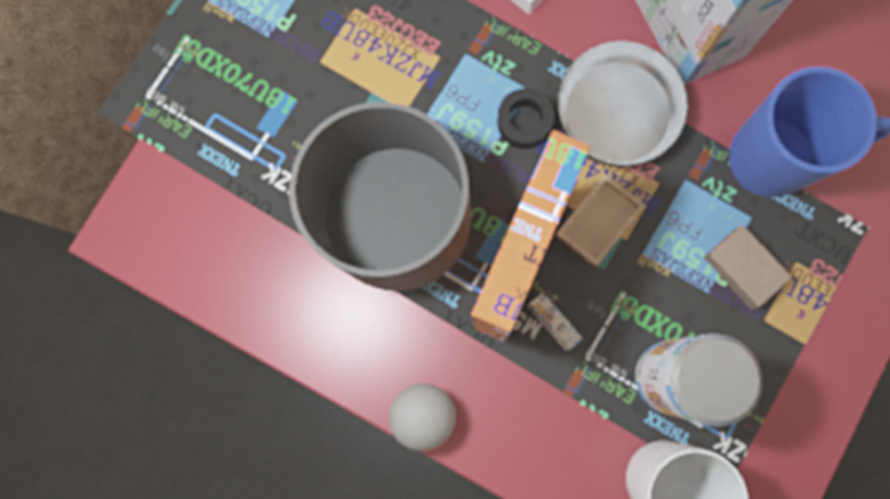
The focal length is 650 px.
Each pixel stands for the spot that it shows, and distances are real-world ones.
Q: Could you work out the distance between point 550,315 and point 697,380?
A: approx. 143 millimetres
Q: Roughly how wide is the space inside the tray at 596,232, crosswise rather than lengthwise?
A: approx. 39 millimetres
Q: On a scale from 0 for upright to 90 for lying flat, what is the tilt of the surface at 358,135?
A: approx. 0°
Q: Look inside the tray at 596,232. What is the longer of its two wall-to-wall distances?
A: approx. 64 millimetres
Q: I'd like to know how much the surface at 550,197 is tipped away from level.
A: approx. 0°
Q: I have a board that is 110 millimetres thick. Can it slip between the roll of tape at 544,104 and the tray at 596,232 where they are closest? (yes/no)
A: no
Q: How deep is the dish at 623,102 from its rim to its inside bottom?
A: approx. 23 millimetres
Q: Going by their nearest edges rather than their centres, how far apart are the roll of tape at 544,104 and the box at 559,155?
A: approx. 45 millimetres
